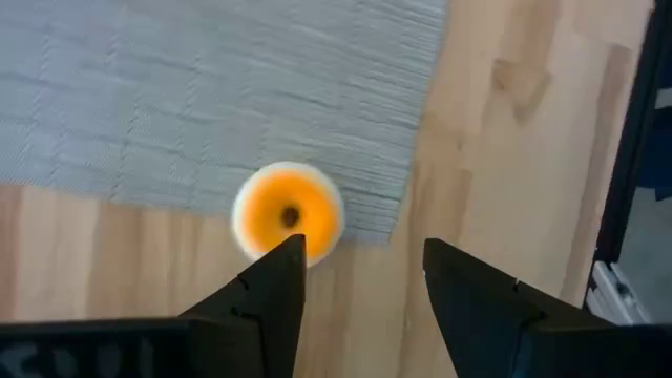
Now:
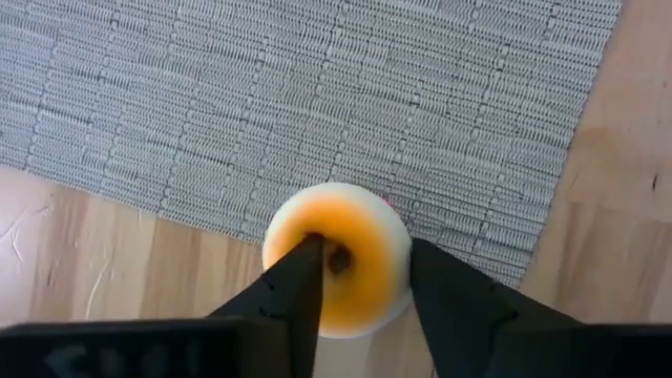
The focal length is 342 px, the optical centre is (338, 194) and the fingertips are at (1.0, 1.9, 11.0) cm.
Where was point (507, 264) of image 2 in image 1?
[385, 209]
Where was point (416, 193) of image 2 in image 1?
[323, 166]
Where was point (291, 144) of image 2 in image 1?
[226, 134]
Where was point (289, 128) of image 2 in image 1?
[224, 122]
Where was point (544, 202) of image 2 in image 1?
[405, 165]
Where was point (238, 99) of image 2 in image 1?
[179, 100]
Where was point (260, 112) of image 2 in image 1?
[199, 110]
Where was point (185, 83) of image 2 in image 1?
[129, 87]
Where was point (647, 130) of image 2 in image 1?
[457, 115]
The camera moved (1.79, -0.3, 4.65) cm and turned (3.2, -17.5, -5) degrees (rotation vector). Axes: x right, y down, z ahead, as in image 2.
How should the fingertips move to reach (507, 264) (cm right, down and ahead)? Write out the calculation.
In image 1: (385, 209)
Lens distortion: small
With the camera's turn undone = (385, 209) rotated by (-3.2, 17.5, 5) degrees = (498, 240)
Parallax in y = 240 - 264 = -24 px
Pixels from centre = 240 - 194 = 46 px
Depth = (focal length * move down - pixels from centre * move ahead) / parallax = (342 * (-0.3) - 46 * 4.65) / (-24) = (-102.6 - 213.9) / (-24) = -316.5 / (-24) = 13.2 cm
Right of the camera = (x - centre x) * depth / focal length = (507 - 338) * 13.2 / 342 = 6.5 cm
Down from the camera = (y - centre y) * depth / focal length = (264 - 194) * 13.2 / 342 = 2.7 cm
Offset = (right, down, depth) - fingertips = (6.5, 2.7, 13.2) - (1.0, 1.9, 11.0) = (5.5, 0.8, 2.2) cm
Between the fingers? no
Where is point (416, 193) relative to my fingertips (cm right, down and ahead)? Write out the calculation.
In image 1: (323, 166)
Lens distortion: small
With the camera's turn undone = (323, 166) rotated by (-3.2, 17.5, 5) degrees = (431, 188)
Parallax in x = 431 - 416 = 15 px
Pixels from centre = 431 - 338 = 93 px
Depth = (focal length * move right - pixels from centre * move ahead) / parallax = (342 * 1.79 - 93 * 4.65) / 15 = (612.18 - 432.45) / 15 = 179.73 / 15 = 12.0 cm
Right of the camera = (x - centre x) * depth / focal length = (416 - 338) * 12.0 / 342 = 2.7 cm
Down from the camera = (y - centre y) * depth / focal length = (193 - 194) * 12.0 / 342 = 0.0 cm
Offset = (right, down, depth) - fingertips = (2.7, 0.0, 12.0) - (1.0, 1.9, 11.0) = (1.7, -1.9, 1.0) cm
Between the fingers? no
